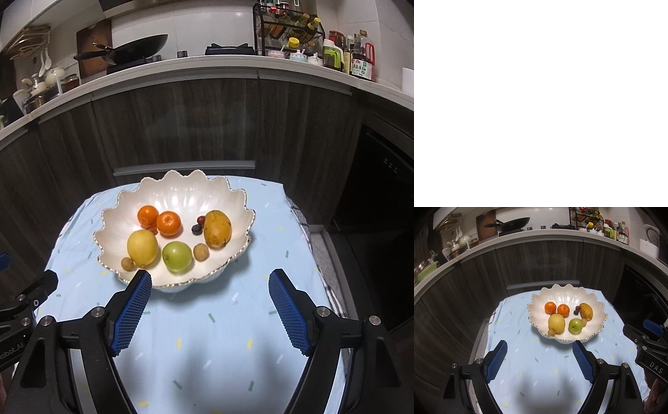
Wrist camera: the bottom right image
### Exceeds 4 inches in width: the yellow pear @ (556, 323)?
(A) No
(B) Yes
(A)

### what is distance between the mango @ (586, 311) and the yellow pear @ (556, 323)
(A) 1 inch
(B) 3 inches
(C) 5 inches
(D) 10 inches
(C)

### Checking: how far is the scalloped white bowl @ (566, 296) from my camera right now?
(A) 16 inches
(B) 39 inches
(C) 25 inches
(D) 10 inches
(A)

